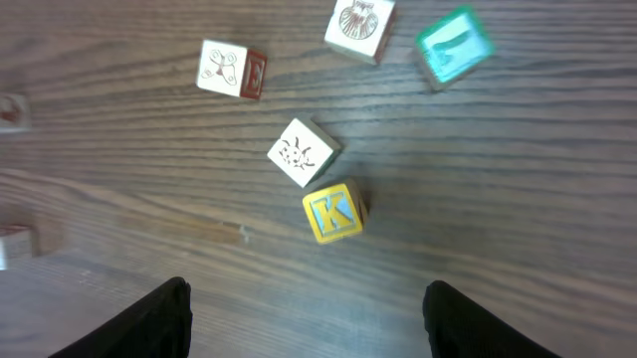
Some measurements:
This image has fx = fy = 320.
In a top-to-bottom list of what's in the photo, would the ladybird drawing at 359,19 be placed after the yellow cube at 334,205?
no
Were this image turned on its side clockwise, would the yellow cube at 334,205 be shown above or below the blue-faced cube at 454,45?
above
If the blue-faced cube at 454,45 should be pushed toward the white printed cube at 304,152, do the fingers go on its right or left side in the camera image?
right
